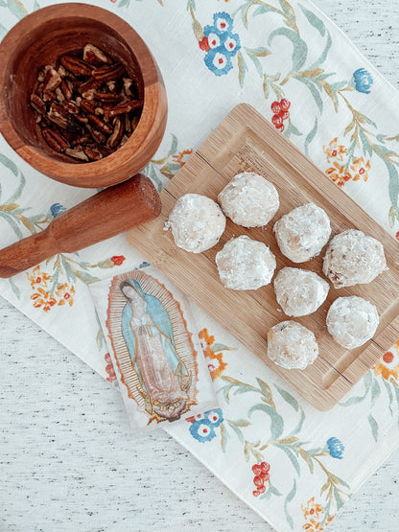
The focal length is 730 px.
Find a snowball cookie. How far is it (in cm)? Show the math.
Position in the image: (245, 264)
Endpoints: (216, 260), (274, 267)
Size in pixels = √((274 - 216)² + (267 - 260)²) = 58 px
Actual size ≈ 3.8 cm
Depth = focal length × actual size / size in pixels = 730 × 3.8 / 58 = 47.8 cm
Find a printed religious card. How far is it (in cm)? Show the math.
Position in the image: (153, 348)
Endpoints: (127, 273), (178, 419)
Size in pixels = √((178 - 127)² + (419 - 273)²) = 155 px
Actual size ≈ 10.7 cm
Depth = focal length × actual size / size in pixels = 730 × 10.7 / 155 = 50.4 cm
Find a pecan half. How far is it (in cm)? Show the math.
Position in the image: (126, 107)
Endpoints: (109, 112), (142, 102)
Size in pixels = √((142 - 109)² + (112 - 102)²) = 34 px
Actual size ≈ 2.1 cm
Depth = focal length × actual size / size in pixels = 730 × 2.1 / 34 = 45.1 cm
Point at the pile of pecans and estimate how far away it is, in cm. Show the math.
Position in the image: (85, 104)
Endpoints: (69, 55), (103, 156)
Size in pixels = √((103 - 69)² + (156 - 55)²) = 107 px
Actual size ≈ 6.5 cm
Depth = focal length × actual size / size in pixels = 730 × 6.5 / 107 = 44.3 cm
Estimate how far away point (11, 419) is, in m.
0.525
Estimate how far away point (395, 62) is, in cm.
50.1
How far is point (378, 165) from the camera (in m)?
0.500
